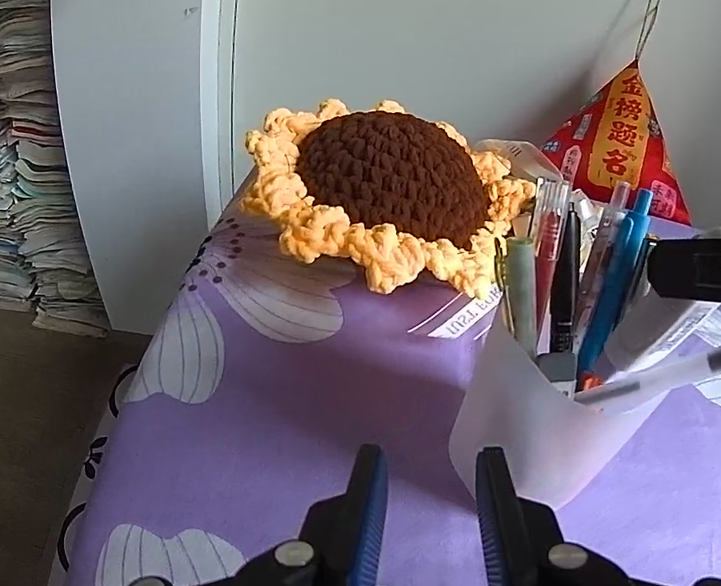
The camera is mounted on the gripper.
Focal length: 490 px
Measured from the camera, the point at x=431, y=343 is 11.3 in away.
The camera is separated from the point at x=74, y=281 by 34.4 in.
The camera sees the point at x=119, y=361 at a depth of 35.3 in.
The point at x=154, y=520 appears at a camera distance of 7.4 in.
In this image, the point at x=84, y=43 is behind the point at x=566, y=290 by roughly 12.9 in.
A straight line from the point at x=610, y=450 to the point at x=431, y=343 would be 5.3 in long.
